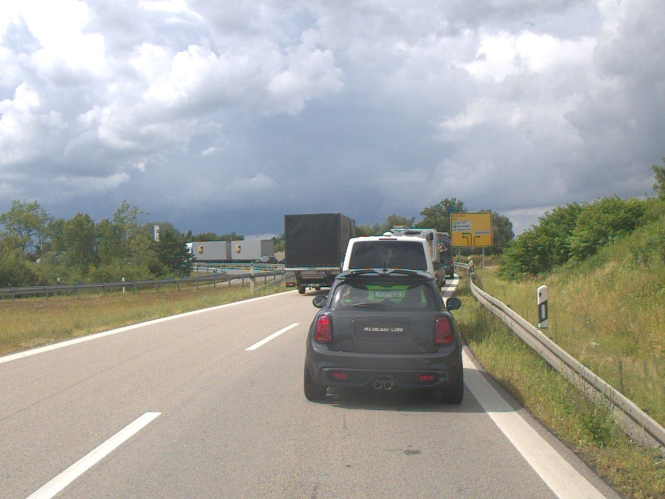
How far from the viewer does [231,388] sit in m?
9.98

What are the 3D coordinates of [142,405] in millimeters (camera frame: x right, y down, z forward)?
(-1996, 1560, 8667)

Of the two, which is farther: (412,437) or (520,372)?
(520,372)

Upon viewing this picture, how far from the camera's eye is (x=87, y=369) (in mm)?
11821

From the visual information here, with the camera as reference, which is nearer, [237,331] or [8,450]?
[8,450]

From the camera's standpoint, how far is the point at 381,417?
8.27m

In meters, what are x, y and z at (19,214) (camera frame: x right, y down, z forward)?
(-28.41, -3.06, 74.76)

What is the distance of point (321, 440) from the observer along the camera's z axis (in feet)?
23.7

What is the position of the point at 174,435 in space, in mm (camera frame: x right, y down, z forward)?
(-1397, 1561, 7308)

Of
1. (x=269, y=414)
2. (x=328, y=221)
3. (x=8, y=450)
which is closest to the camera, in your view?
(x=8, y=450)

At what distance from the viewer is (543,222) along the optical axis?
6655 centimetres

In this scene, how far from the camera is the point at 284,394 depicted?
9.48m

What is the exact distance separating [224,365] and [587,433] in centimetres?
622

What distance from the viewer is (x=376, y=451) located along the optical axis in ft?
22.0

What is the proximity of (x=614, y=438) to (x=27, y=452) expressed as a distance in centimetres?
482

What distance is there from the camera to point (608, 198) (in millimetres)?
53072

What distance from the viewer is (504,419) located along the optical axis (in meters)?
8.23

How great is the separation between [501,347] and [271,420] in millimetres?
6551

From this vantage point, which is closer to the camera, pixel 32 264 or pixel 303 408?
pixel 303 408

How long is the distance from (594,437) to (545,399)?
1940 millimetres

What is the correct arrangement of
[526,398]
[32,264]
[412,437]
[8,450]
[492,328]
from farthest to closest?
[32,264], [492,328], [526,398], [412,437], [8,450]

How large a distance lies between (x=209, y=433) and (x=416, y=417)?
2.12 meters

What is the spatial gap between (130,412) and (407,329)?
296 cm
